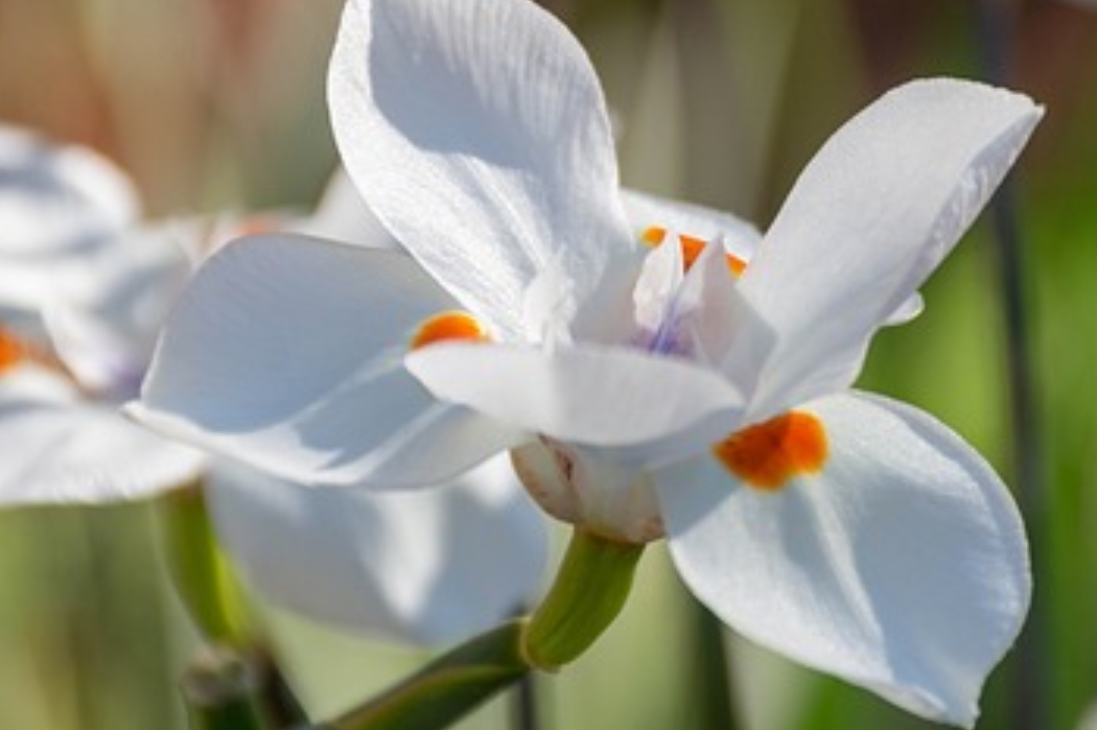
The camera is separated from the white flower @ (628, 339) by 33.6cm.
A grasp on the white petal @ (311, 368) requires a jaw opening of about 1.6cm.
The z-distance from the camera to the white petal @ (311, 368) is 32.4cm.
